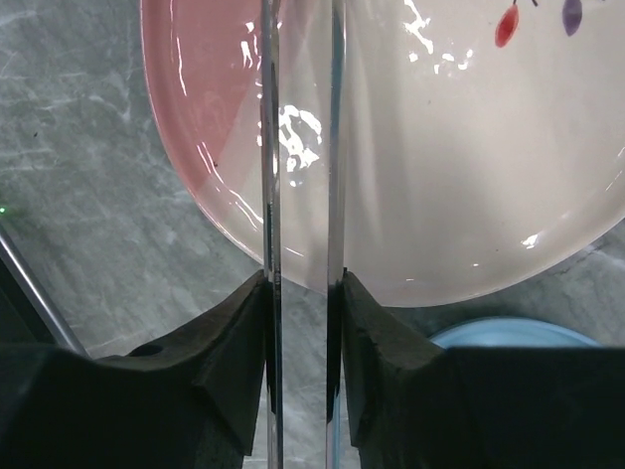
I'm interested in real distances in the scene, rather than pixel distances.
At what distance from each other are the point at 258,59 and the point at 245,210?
0.07m

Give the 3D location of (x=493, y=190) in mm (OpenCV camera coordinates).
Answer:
(71, -17, 152)

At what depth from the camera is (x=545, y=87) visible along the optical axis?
0.452ft

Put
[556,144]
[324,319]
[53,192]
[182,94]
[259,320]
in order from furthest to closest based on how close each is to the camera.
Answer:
[53,192] > [324,319] > [182,94] > [556,144] > [259,320]

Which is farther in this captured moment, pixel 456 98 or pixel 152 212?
pixel 152 212

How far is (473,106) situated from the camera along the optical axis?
0.478 ft

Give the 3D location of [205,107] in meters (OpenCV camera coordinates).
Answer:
(-0.047, -0.056, 0.172)

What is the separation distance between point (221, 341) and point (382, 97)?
0.11 m

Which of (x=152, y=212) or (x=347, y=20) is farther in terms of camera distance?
(x=152, y=212)

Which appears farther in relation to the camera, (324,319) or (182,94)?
(324,319)

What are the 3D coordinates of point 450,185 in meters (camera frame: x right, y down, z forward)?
(0.055, -0.020, 0.156)

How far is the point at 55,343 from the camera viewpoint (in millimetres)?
253

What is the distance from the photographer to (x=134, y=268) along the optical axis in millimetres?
220

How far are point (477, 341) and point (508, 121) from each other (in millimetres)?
95

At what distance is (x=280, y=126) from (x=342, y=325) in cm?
8.5

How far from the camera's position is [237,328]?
0.09m

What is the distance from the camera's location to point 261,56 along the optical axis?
0.16 meters

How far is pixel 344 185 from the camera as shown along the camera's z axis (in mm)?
167

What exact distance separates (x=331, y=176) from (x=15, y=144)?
0.597 feet

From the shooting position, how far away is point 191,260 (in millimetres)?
209

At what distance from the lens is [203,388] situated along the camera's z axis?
0.216 ft

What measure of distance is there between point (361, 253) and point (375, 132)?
5.2cm

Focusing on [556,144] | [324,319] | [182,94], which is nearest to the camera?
[556,144]
